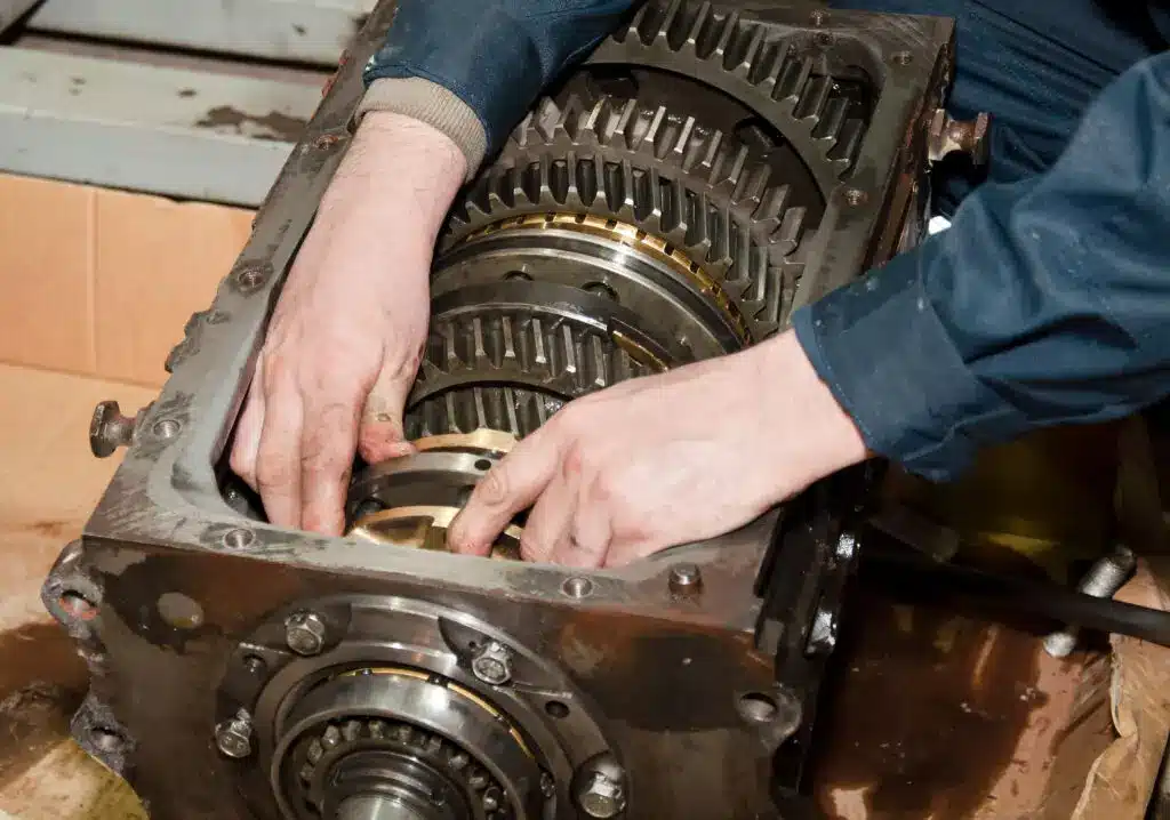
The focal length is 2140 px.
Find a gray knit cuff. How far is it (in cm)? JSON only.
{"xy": [430, 112], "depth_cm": 111.6}
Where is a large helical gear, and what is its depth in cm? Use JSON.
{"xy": [651, 193], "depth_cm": 110.1}
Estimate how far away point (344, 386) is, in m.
1.051
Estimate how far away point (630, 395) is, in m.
0.987
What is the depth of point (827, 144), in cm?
111.7
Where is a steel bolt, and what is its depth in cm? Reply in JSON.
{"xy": [1098, 588], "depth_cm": 131.0}
